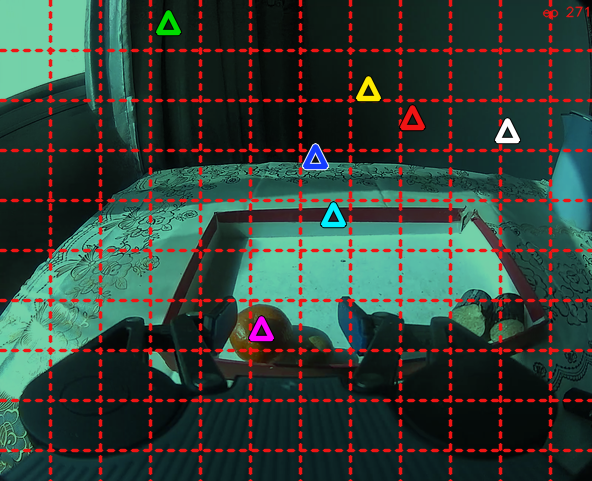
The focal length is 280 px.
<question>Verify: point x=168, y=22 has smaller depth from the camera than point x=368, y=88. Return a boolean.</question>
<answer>true</answer>
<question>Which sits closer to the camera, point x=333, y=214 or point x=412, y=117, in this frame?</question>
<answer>point x=333, y=214</answer>
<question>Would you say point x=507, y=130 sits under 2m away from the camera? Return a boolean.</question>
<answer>true</answer>
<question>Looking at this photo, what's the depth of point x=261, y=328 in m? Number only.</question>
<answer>0.173</answer>
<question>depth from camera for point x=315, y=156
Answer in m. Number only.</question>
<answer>1.281</answer>
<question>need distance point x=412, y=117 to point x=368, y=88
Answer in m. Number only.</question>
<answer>0.232</answer>
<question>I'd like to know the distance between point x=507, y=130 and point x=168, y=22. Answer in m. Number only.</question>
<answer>1.385</answer>
